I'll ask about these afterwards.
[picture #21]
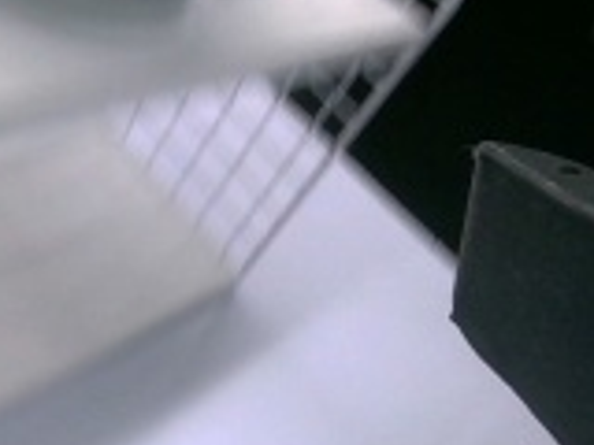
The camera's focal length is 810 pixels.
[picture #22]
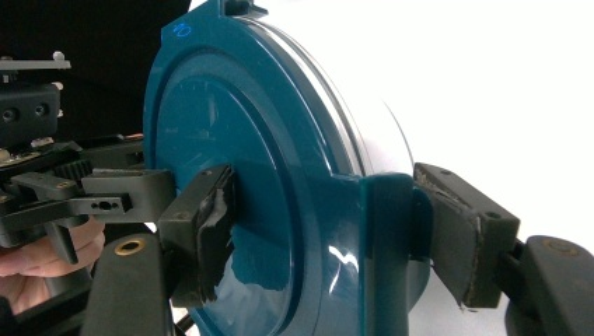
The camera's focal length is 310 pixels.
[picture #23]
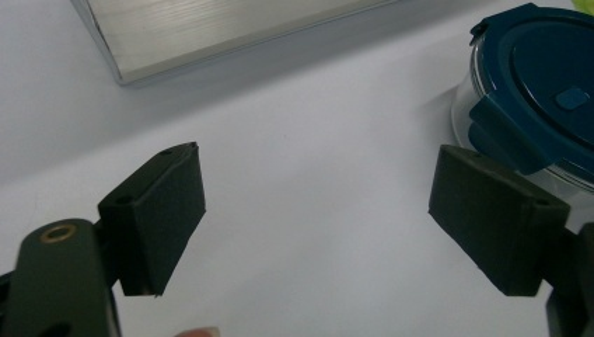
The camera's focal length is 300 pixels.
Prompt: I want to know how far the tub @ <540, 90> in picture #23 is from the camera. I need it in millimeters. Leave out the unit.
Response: 173

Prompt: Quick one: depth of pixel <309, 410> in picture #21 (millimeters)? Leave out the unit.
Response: 451

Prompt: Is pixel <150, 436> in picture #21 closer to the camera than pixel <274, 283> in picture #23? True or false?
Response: False.

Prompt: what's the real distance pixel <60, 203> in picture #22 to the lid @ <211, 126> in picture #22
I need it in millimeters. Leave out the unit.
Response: 82

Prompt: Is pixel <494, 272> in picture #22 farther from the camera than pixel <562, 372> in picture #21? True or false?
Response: False.

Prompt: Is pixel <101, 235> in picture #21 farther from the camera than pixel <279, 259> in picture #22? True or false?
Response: True.

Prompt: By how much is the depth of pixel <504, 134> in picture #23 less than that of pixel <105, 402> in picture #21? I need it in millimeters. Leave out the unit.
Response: 211

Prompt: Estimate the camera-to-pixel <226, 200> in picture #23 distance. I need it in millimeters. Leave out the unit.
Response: 196

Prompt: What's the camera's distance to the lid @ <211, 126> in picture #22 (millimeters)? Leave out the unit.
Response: 112

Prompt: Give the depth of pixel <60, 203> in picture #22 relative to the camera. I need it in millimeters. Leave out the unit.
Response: 133

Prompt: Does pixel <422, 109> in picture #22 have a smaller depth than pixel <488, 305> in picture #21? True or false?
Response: False.

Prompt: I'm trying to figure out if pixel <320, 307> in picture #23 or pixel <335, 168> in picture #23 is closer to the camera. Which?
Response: pixel <320, 307> in picture #23

